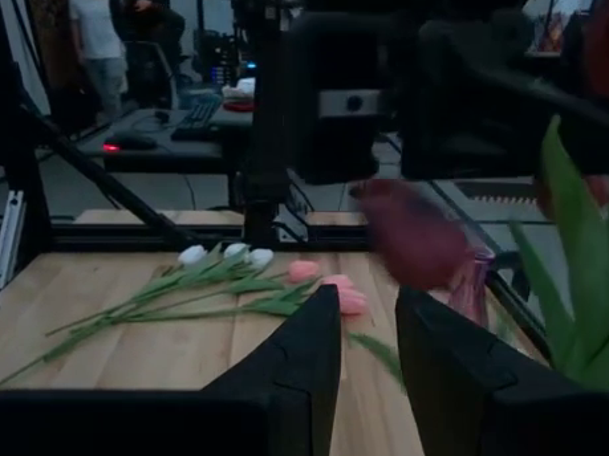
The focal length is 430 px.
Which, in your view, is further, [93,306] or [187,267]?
[187,267]

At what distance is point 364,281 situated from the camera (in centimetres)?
67.0

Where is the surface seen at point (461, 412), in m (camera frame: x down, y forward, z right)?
(0.030, 0.069, 0.026)

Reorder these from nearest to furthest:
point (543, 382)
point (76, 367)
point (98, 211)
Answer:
1. point (543, 382)
2. point (76, 367)
3. point (98, 211)

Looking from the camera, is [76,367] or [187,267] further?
[187,267]

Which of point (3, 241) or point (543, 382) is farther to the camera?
point (3, 241)

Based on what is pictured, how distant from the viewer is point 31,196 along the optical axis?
26.99 inches

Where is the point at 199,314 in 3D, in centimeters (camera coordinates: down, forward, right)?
(11.5, 58.2, -13.8)

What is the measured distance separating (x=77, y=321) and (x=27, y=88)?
34.9cm

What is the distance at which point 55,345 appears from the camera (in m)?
0.524

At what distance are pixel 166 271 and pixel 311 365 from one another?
0.654 meters

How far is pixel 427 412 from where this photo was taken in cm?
8.5

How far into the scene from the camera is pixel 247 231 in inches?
29.40

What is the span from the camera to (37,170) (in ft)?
2.215

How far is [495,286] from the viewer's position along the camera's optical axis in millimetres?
647

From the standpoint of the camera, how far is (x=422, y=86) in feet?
0.507

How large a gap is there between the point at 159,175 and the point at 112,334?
0.610 metres

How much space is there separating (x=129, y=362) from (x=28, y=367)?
0.346 ft

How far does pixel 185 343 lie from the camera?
531 millimetres

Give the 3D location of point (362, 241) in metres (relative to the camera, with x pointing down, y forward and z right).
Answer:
(0.025, 0.763, 0.105)

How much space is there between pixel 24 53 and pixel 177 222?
1.140 ft

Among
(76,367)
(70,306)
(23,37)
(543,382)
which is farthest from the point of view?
(23,37)

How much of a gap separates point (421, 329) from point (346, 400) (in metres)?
0.402
